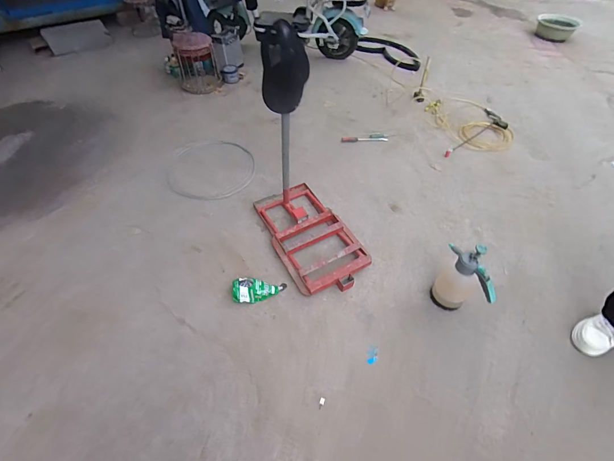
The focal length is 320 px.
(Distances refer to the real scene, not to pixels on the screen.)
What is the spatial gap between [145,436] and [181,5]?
2.474 metres

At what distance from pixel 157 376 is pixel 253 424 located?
371 mm

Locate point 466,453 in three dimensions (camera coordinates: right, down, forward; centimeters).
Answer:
(48.1, 67.5, 96.7)

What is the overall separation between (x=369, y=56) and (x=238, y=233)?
1.912 m

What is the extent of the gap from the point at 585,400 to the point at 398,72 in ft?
6.781

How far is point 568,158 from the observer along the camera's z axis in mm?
1805

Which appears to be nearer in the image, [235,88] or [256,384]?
[256,384]

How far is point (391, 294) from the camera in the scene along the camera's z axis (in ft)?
4.301

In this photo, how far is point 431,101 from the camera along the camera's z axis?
212.9cm

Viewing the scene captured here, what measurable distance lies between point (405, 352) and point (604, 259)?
1.026 m

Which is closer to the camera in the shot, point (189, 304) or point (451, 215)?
point (189, 304)

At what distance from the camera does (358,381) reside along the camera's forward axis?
1.101m

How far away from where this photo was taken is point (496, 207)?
5.176ft

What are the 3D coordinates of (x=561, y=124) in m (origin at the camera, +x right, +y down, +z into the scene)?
(1.634, -0.682, 2.052)

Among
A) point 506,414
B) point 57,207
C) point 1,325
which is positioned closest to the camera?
point 506,414

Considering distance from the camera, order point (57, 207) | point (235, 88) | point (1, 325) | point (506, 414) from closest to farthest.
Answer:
point (506, 414), point (1, 325), point (57, 207), point (235, 88)

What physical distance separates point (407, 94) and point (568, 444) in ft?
6.441

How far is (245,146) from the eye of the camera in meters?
1.900

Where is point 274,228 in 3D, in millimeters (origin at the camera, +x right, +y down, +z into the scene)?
(-148, -9, 1457)

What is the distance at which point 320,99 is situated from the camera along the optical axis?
2.146 m

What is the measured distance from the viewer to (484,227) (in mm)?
1485

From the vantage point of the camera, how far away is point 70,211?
4.974 ft

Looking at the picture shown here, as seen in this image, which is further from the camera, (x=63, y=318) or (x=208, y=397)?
(x=63, y=318)
